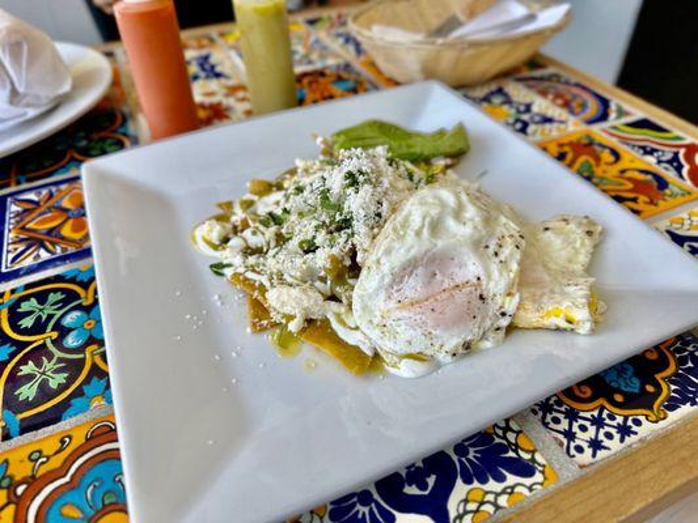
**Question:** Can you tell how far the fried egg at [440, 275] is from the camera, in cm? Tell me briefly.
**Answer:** 33.8 cm from the camera.

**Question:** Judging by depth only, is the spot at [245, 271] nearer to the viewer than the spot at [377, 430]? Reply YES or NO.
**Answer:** NO

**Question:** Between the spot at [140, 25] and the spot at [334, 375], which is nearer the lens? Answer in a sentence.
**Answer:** The spot at [334, 375] is closer to the camera.

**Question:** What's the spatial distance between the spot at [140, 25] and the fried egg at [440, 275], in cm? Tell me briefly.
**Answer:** About 27.4 cm.

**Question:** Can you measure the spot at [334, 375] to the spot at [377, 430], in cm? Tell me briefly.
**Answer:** Just about 4.2 cm.

